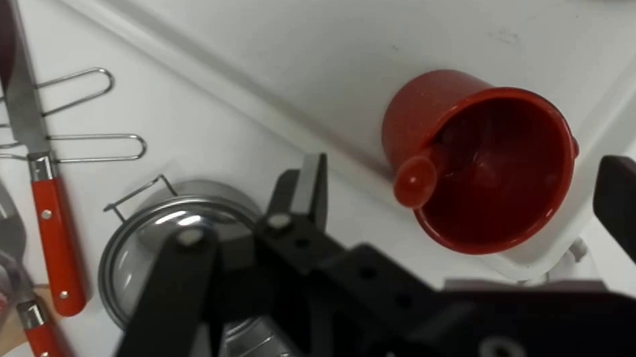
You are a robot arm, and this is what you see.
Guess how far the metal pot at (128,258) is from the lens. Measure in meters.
0.267 m
